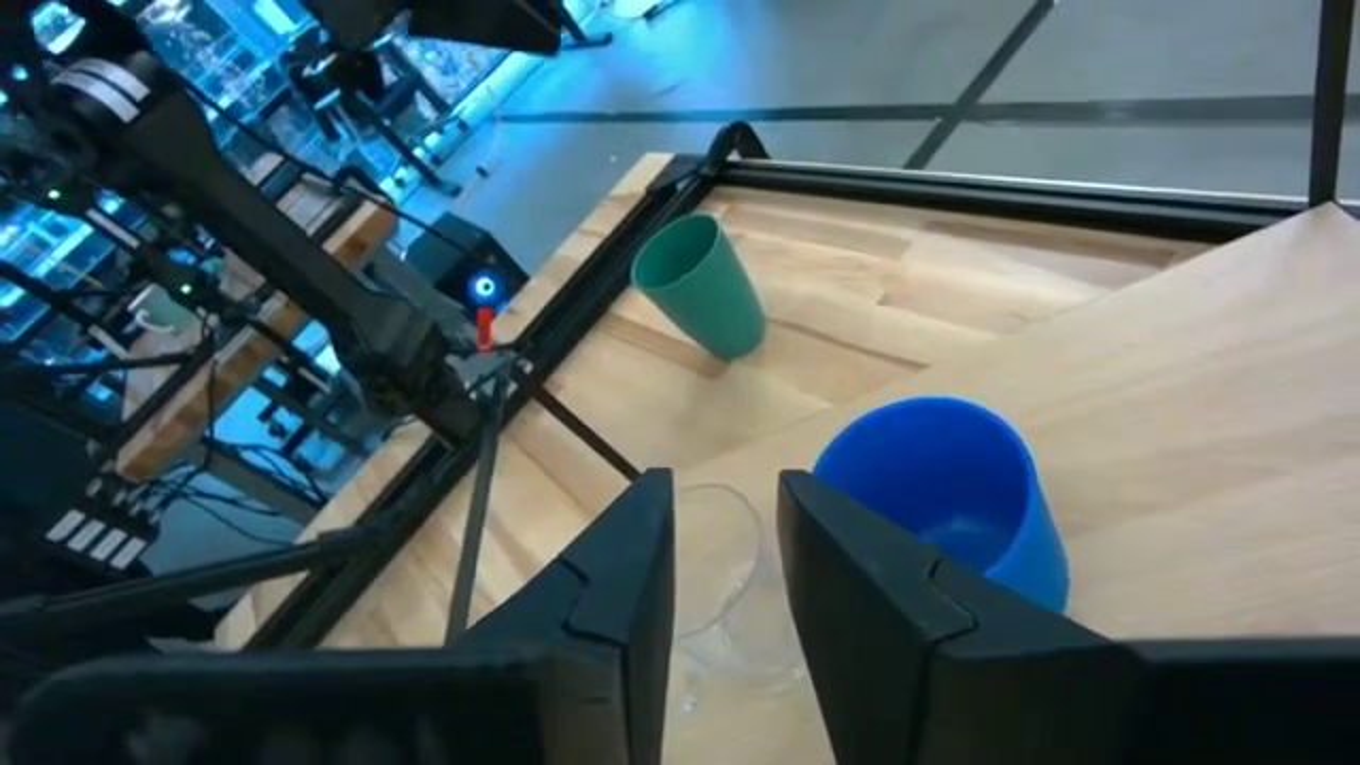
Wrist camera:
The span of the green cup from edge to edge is 7 centimetres.
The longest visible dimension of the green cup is 12 centimetres.
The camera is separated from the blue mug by 29 centimetres.
